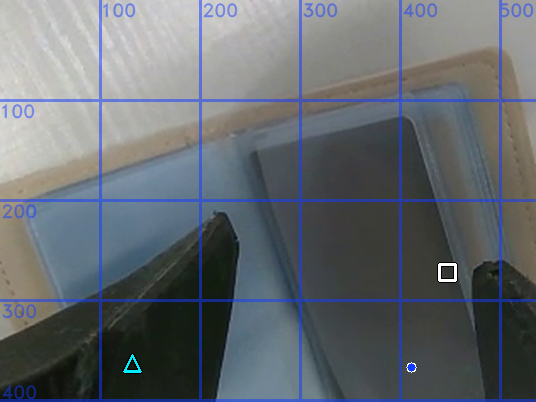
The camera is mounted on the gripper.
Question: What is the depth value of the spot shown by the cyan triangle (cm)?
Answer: About 9.7 cm.

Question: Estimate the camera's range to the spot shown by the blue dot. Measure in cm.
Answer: It's 17.8 cm away.

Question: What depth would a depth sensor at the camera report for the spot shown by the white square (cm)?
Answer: It's 16.4 cm away.

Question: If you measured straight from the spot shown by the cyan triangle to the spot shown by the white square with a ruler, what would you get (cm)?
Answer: Estimated: 9.2 cm.

